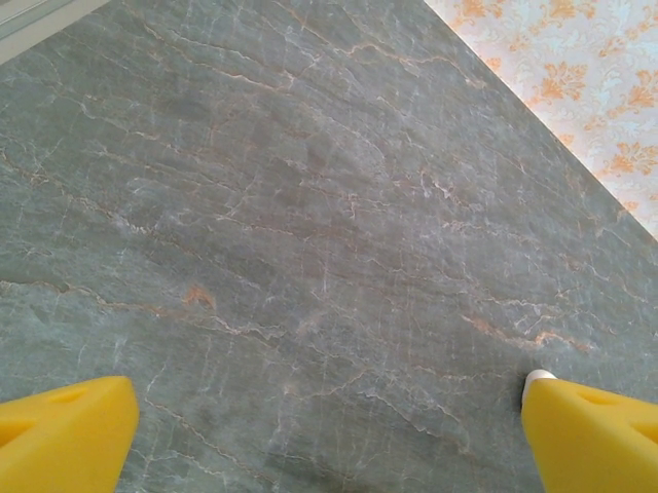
### Is the distance from the camera to the point at column 584, row 82 smaller than the distance from the camera to the point at column 409, row 460? Write 1 for yes and 0 for no.
0

### Is the distance from the camera to the point at column 297, row 223 smaller than the distance from the camera to the point at column 226, row 379? Write 1 for yes and 0 for no.
0

### How much distance separates the camera from the point at column 120, row 47, in inches? Tell me briefly.
I'd say 10.7 inches.

### depth of the point at column 39, row 87
Give it in inches. Tell me briefly.
About 9.5 inches from the camera.

### Report the depth value at the point at column 376, row 333. Give it in inches. Tell me briefly.
Its depth is about 11.7 inches.

### Tell me the distance between the point at column 226, row 379 and the point at column 376, row 333. Give it in inches. Tell me briefly.
Around 4.5 inches, point to point.

